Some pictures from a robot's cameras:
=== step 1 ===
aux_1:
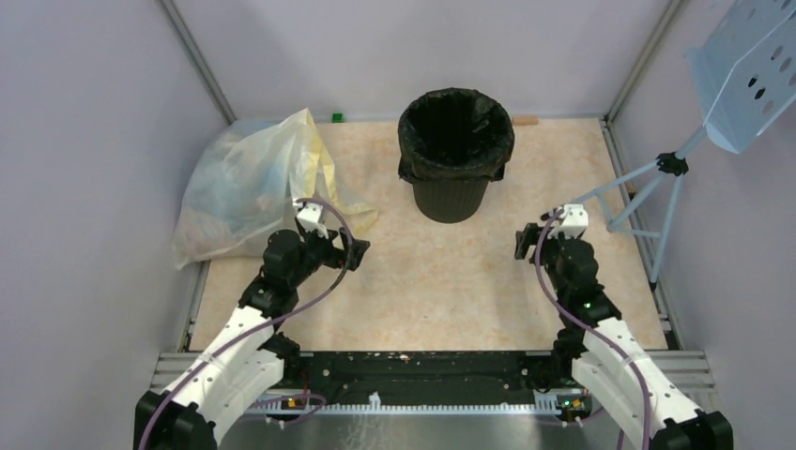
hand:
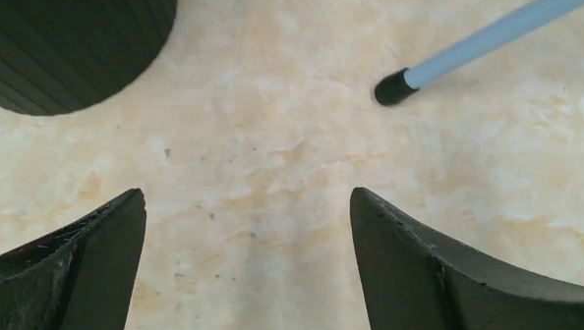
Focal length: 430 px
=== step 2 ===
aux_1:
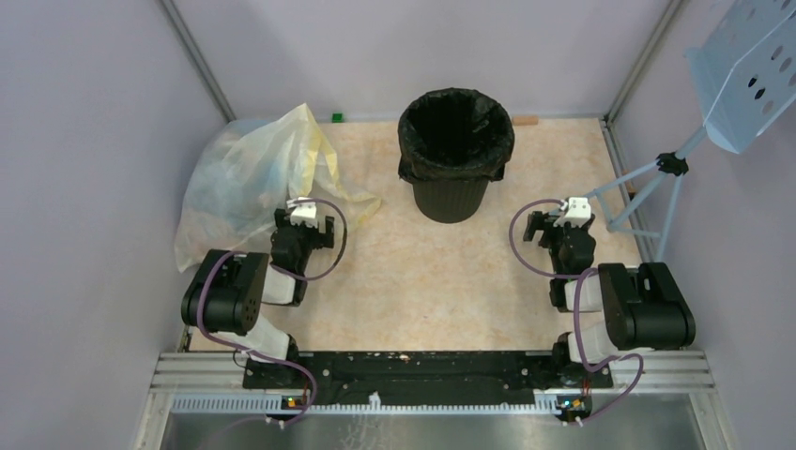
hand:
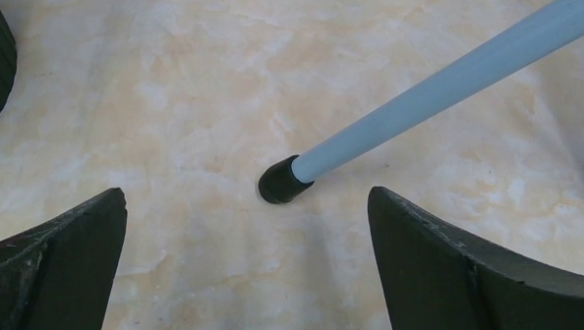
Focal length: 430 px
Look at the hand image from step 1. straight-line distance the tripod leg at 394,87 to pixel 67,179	23.0 cm
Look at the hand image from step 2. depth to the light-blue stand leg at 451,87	14.7 cm
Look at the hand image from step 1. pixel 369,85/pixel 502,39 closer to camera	pixel 502,39
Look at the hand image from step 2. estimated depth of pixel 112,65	25.8 cm
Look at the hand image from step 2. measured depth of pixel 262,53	26.8 cm
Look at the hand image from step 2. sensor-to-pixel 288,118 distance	24.6 cm
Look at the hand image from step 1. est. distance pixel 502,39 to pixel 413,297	17.8 cm
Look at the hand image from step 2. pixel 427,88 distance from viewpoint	15.3 cm
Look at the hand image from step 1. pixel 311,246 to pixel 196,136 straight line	10.8 cm
